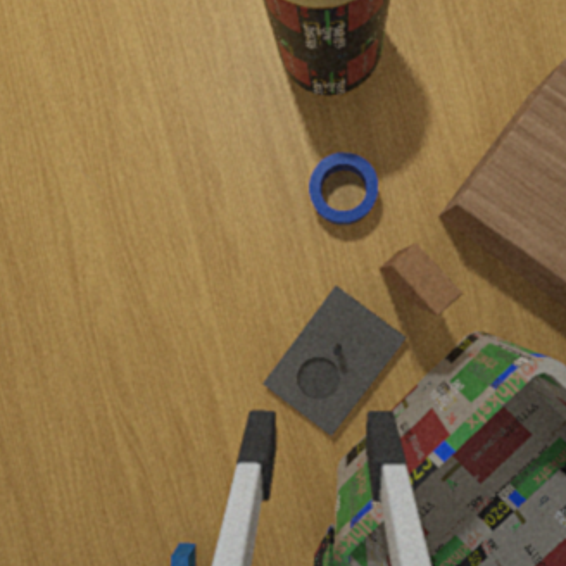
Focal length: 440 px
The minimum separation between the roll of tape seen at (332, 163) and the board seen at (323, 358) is 0.043 metres.
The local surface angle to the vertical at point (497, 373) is 0°.
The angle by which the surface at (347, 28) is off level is 90°.
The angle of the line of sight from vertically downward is 8°.
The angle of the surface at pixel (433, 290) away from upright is 89°.
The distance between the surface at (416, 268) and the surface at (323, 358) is 0.116 metres.
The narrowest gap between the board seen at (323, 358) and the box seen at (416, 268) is 0.021 metres.
